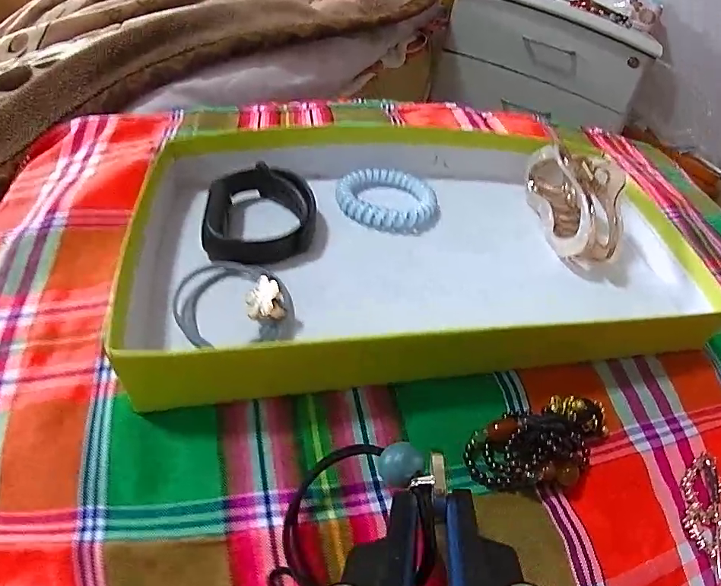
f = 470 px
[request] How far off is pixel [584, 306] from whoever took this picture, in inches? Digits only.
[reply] 8.4
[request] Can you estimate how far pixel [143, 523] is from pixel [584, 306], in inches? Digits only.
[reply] 8.4
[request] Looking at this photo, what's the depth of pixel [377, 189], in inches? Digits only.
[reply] 10.4
